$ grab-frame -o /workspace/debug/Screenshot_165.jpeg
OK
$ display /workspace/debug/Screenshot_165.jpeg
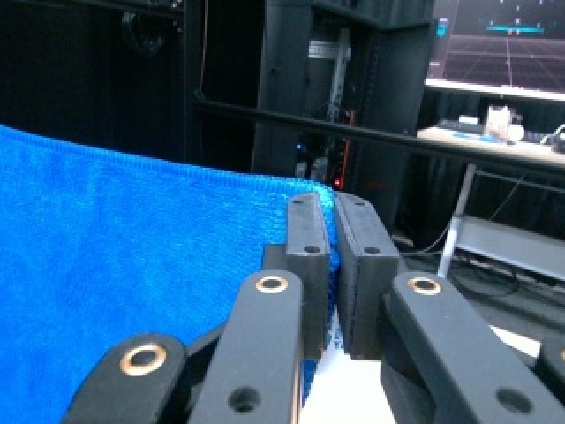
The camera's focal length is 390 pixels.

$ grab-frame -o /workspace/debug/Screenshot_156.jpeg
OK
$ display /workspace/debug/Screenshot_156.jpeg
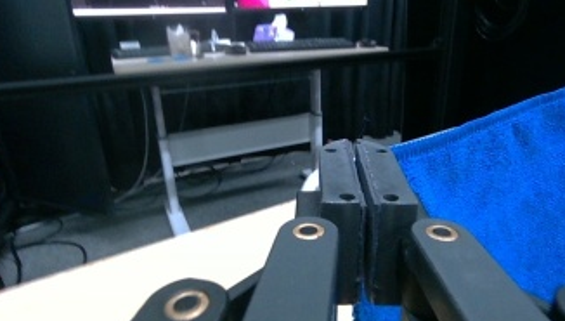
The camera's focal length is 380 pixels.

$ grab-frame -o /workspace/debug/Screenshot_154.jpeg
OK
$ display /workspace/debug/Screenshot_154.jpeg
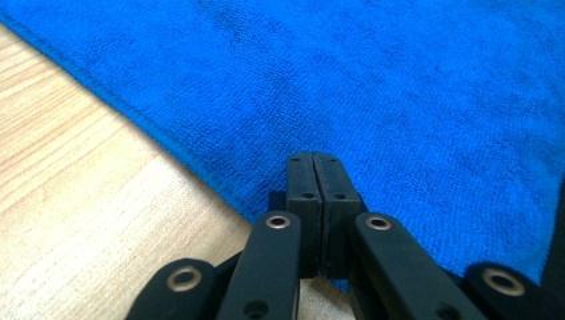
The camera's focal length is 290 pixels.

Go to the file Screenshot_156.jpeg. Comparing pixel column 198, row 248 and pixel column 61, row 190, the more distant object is pixel column 61, row 190.
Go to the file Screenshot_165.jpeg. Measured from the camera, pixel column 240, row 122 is 165 cm away.
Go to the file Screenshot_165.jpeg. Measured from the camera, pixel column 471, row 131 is 126 cm away.
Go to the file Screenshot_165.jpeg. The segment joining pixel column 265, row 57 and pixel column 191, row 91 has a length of 31 cm.
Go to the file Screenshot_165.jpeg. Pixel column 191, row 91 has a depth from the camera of 146 cm.
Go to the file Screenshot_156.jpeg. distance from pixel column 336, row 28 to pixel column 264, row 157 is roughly 88 cm
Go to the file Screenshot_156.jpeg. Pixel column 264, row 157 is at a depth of 232 cm.
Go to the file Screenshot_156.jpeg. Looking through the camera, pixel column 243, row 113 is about 215 cm away.
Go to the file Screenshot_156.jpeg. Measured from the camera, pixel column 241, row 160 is 226 cm away.
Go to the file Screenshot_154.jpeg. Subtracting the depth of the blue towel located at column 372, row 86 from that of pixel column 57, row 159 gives -5 cm.
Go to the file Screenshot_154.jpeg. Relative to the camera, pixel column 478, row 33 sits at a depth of 22 cm.
